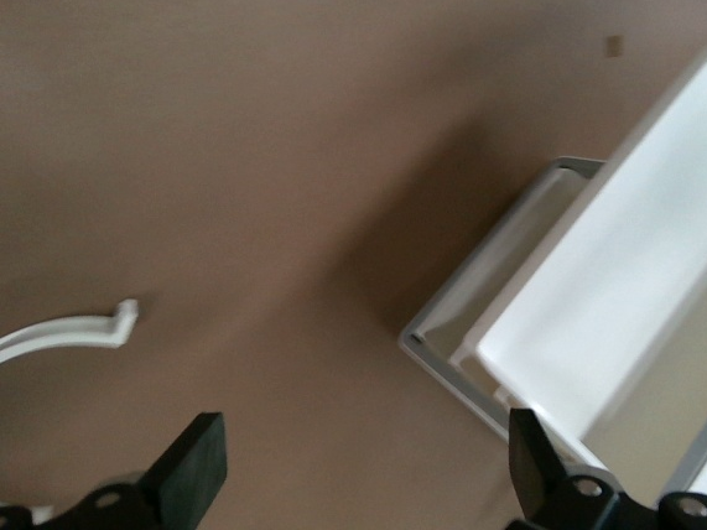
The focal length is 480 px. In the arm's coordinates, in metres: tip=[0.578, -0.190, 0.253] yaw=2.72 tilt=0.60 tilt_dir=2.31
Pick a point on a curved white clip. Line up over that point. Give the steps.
Curved white clip: pixel (83, 331)
Going straight down, the gripper lands at: (209, 234)
Offset right in the picture ≈ -0.093 m
Offset up in the picture ≈ -0.050 m
Picture right, in the arm's axes = (cos(yaw), sin(yaw)) = (cos(2.72), sin(2.72)) = (-0.912, 0.409)
Picture up, in the arm's axes = (-sin(yaw), cos(yaw)) = (-0.409, -0.912)
Move = offset right × picture right + offset up × picture up = -0.093 × (-0.912, 0.409) + (-0.050) × (-0.409, -0.912) = (0.105, 0.008) m
Target = tip + move = (0.578, -0.190) + (0.105, 0.008) = (0.683, -0.182) m
Length of the move = √(0.105² + 0.008²) = 0.105 m
Lined up before the move (within 0.02 m)? 0.105 ≥ 0.02, so no
